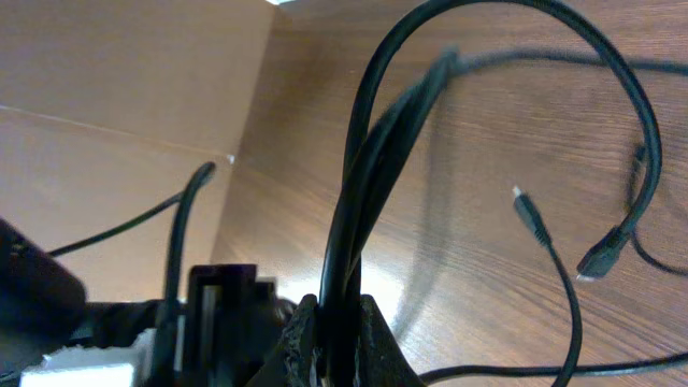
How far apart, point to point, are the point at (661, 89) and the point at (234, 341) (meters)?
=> Around 0.431 meters, point to point.
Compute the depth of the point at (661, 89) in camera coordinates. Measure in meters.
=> 0.333 meters or so.
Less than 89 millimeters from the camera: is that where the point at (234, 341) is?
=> no
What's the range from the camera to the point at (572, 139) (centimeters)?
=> 38.1 centimeters or so.
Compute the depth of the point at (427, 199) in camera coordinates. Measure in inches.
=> Roughly 19.9 inches from the viewpoint.
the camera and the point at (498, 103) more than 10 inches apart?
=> yes
